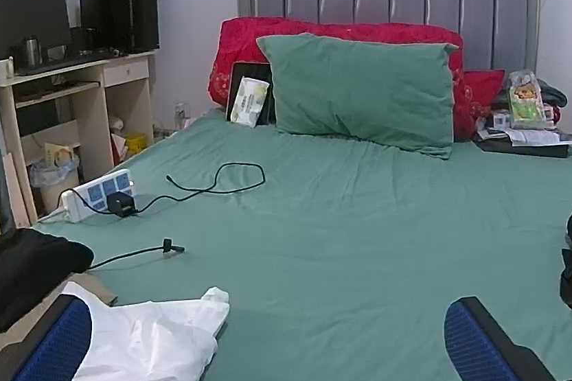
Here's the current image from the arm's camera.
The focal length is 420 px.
Hit the green pillow @ (x=376, y=93) from its right side, as seen in the image: would it move toward the picture's middle?
yes
Because of the white power strip, which side of the frame is the safe lane, right or left?
right
The green pillow @ (x=376, y=93) would linger in the frame longest under a pan in which direction, left or right?
right
Which side edge of the frame is the white power strip closest to: right or left?
left
